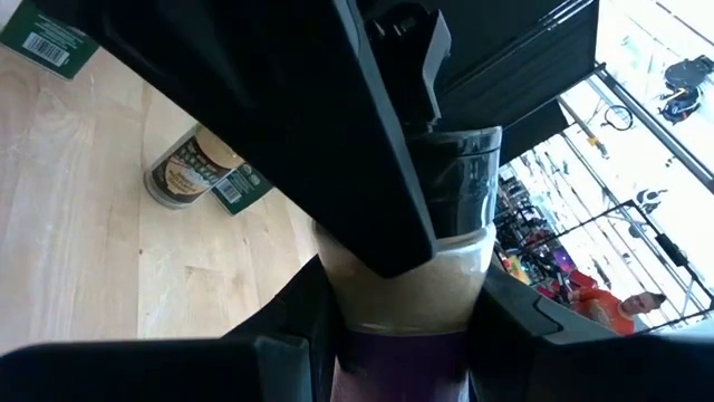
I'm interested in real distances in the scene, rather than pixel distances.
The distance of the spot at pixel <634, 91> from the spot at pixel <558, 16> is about 8.9 ft.
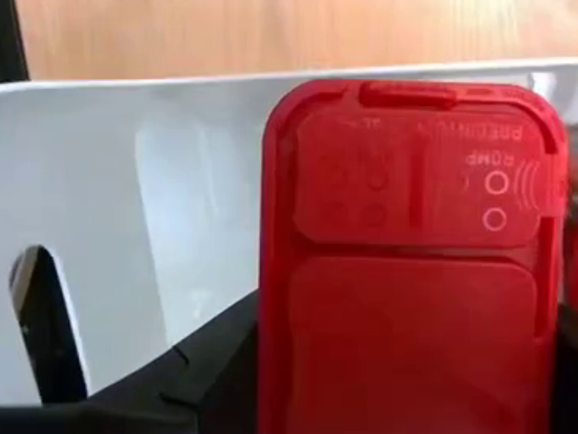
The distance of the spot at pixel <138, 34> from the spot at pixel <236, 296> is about 0.3 ft.
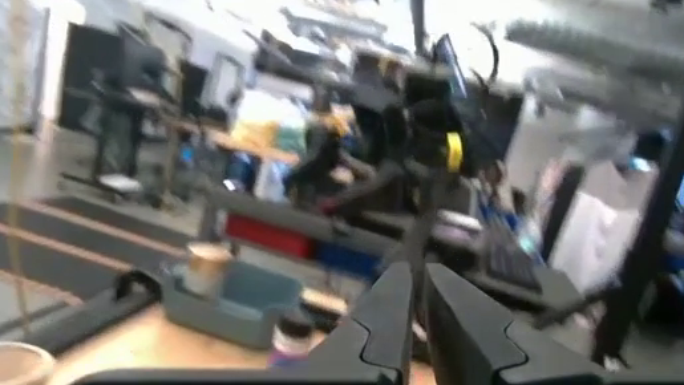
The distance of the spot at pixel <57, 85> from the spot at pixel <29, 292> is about 12.4 ft.
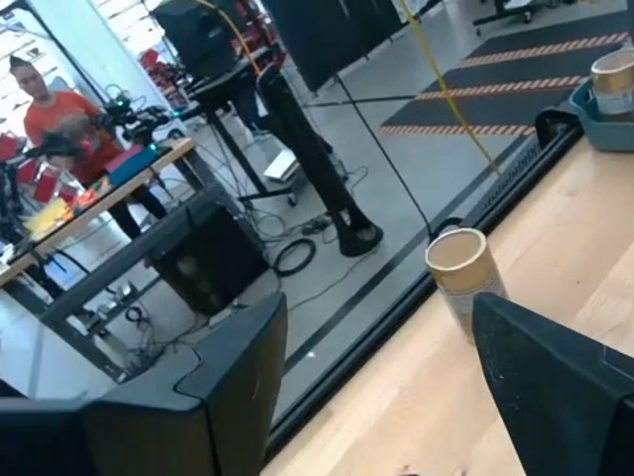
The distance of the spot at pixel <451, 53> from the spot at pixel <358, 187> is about 6.9 ft.
